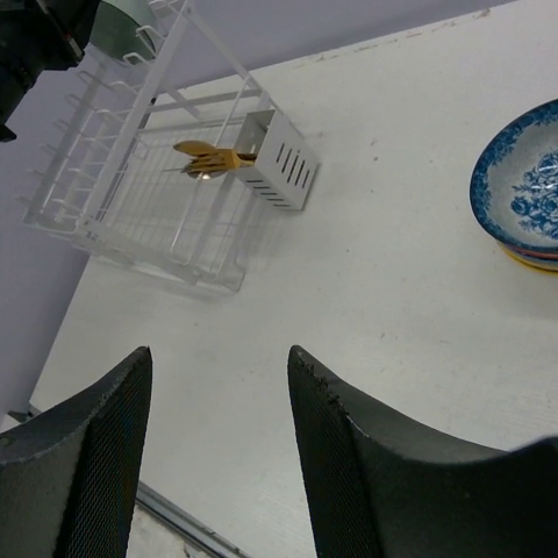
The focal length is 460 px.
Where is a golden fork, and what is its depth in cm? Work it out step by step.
Location: (210, 157)
Opposite edges: (215, 147), (215, 176)
Span in the image = 176 - 147 = 29 px
Actual span ≈ 3.2 cm
Distance from the camera = focal length * actual span / span in the image = 460 * 3.2 / 29 = 50.8 cm
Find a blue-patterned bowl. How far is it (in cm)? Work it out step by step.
Location: (542, 163)
Opposite edges: (528, 112), (528, 249)
Span in the image = 249 - 112 = 137 px
Actual span ≈ 10.4 cm
Distance from the camera = focal length * actual span / span in the image = 460 * 10.4 / 137 = 34.9 cm
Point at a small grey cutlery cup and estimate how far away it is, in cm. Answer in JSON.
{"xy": [280, 157], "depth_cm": 56.3}
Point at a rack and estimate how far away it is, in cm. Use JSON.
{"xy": [158, 186], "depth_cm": 86.3}
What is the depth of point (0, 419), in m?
0.88
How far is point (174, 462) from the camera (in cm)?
59.8
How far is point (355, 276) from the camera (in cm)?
53.1
